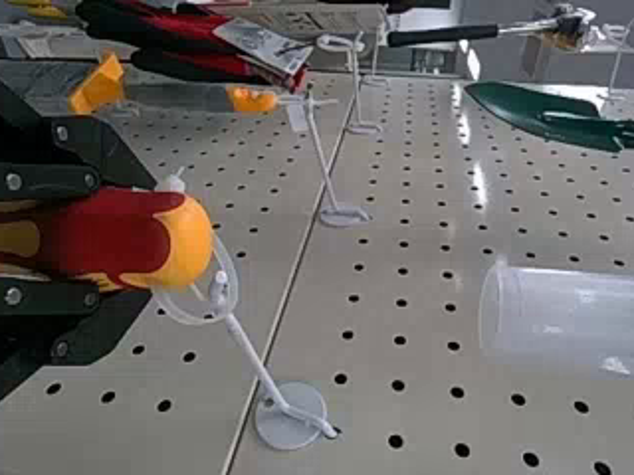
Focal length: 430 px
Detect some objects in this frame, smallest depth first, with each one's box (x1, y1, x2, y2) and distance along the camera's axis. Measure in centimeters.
- white pegboard hook: [153, 236, 339, 449]; 19.4 cm
- white pegboard hook: [299, 83, 372, 228]; 33.1 cm
- red and black pliers: [75, 0, 303, 89]; 39.6 cm
- white pegboard hook: [317, 32, 382, 135]; 41.9 cm
- black handled tool: [386, 4, 596, 49]; 50.6 cm
- white pegboard hook: [363, 24, 388, 87]; 61.6 cm

